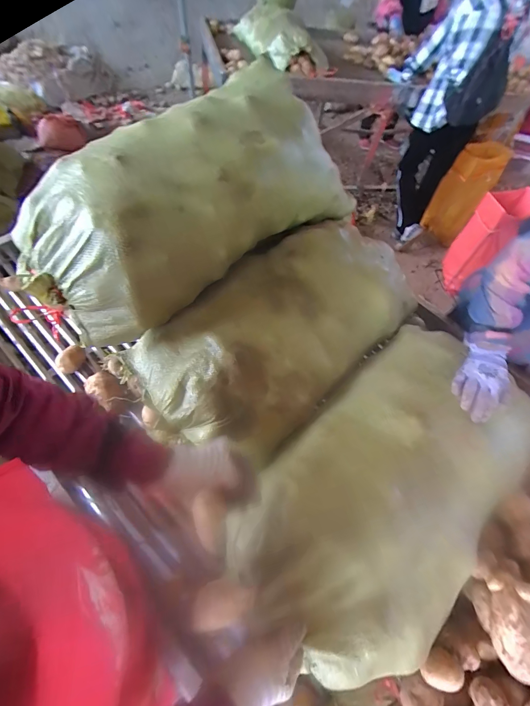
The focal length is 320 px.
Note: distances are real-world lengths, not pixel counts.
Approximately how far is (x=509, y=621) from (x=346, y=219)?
0.87 metres

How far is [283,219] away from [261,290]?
0.17 metres

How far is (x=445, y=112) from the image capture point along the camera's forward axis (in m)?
1.81

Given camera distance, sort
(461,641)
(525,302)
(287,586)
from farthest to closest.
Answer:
(525,302)
(461,641)
(287,586)

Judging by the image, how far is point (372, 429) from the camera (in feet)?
1.96

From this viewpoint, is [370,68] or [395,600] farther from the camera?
[370,68]

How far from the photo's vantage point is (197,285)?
2.177 feet

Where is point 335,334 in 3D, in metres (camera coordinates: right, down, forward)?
(0.155, -0.041, 0.710)

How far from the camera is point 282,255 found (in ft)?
2.39

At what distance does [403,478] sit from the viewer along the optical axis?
53.9cm

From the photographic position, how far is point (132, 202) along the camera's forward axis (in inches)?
20.24

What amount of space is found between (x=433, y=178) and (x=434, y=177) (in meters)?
0.01

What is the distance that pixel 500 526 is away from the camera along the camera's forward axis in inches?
24.11

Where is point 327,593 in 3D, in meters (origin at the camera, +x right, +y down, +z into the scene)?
(0.086, 0.328, 0.435)

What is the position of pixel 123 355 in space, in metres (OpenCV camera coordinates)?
(-0.313, 0.004, 0.708)

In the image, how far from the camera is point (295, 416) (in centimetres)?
63.9

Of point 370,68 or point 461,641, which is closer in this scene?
point 461,641

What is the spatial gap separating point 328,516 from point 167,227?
550mm

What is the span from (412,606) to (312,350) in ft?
1.46

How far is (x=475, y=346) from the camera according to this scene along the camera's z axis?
0.67 m

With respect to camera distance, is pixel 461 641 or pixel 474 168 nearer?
pixel 461 641

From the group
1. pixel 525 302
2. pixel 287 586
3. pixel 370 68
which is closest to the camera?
pixel 287 586

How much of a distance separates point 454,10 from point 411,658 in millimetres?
2539
